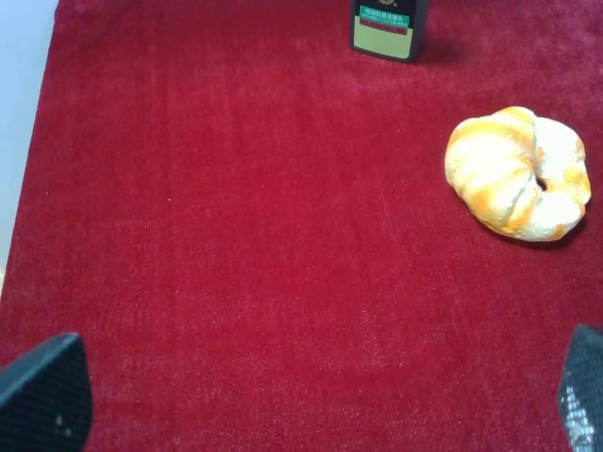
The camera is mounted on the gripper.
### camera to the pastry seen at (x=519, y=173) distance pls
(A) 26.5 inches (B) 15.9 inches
B

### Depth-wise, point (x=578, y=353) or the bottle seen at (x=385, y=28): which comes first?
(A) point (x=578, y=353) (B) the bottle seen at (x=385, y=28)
A

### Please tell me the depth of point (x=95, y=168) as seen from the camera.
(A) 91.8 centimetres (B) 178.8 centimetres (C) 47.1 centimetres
C

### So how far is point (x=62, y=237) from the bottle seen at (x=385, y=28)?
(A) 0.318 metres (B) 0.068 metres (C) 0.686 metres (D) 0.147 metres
A

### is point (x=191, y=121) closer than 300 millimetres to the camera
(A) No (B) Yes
A

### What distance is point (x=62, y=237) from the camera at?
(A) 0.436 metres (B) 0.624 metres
A

